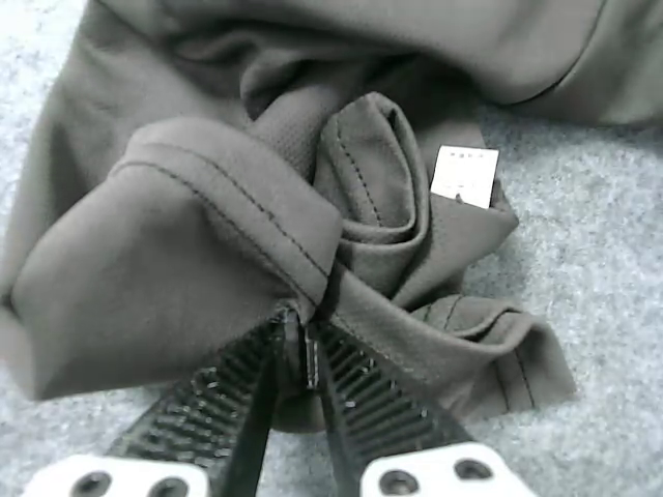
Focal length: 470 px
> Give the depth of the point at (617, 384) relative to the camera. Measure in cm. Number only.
14.2
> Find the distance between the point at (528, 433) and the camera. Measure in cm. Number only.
14.1
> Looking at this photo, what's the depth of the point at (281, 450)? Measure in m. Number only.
0.145
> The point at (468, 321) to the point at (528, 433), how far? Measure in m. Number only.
0.043
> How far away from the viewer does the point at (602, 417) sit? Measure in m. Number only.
0.141
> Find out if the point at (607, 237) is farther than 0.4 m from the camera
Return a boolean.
false
